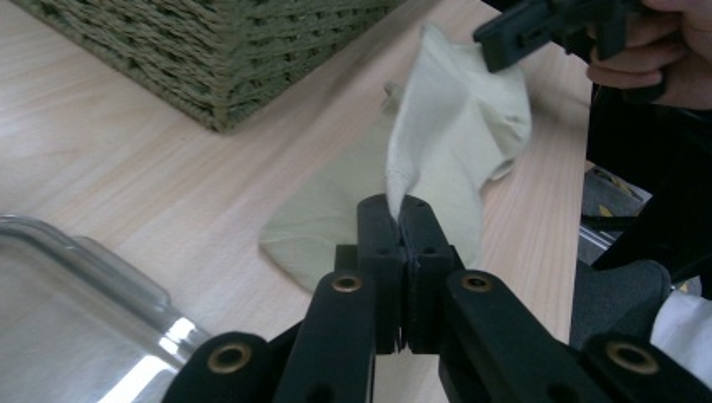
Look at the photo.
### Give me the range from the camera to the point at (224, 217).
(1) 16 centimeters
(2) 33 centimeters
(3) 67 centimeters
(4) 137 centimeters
1

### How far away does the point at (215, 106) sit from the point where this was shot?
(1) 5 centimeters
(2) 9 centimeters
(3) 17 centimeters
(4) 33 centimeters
3

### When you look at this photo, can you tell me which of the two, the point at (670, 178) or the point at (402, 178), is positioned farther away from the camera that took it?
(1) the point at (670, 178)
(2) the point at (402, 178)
1

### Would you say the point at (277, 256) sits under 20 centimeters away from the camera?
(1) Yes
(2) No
1

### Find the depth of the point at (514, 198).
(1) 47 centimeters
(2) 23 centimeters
2

